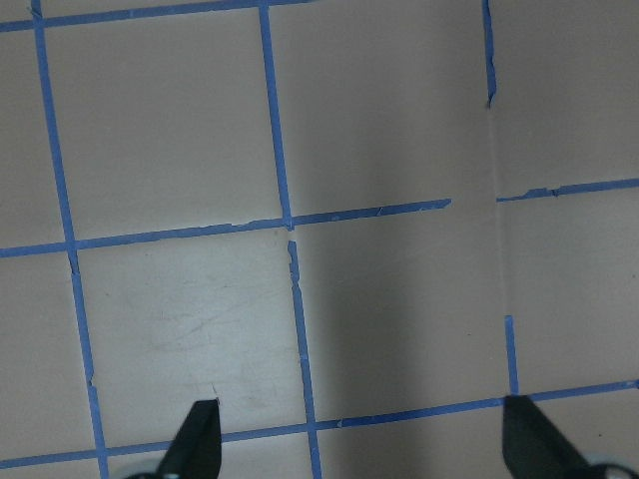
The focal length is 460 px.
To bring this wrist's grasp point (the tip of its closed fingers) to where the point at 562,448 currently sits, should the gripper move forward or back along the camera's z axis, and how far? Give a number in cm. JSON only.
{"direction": "back", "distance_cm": 4.8}

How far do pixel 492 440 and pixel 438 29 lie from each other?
477mm

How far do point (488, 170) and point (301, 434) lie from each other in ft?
1.221

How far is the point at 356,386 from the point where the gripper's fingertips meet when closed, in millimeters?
392

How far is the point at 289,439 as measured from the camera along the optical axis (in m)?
0.537

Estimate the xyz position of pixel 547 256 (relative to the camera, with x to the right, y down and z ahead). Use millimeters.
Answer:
(260, 18, 535)

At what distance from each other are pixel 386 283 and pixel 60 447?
41.6cm

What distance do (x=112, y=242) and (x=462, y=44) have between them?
44.6cm

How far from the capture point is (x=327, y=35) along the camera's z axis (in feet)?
1.661

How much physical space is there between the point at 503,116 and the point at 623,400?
0.368 meters

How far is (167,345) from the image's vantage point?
1.715ft

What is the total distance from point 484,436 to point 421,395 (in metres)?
0.092

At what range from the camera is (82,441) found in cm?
52.6

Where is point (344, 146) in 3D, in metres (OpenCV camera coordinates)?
(0.025, -0.106, 0.516)

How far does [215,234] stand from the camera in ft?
1.694

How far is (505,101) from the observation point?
0.520 meters

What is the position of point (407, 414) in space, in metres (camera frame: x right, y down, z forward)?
(0.100, 0.202, 0.541)

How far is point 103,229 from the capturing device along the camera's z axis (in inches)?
20.10

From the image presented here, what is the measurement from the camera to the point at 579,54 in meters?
0.520

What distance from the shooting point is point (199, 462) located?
123 millimetres

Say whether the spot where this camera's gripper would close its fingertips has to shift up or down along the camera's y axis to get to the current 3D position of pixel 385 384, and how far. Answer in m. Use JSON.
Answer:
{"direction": "down", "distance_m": 0.109}

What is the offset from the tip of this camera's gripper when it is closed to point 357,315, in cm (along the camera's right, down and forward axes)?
(2.8, 2.8, 37.0)
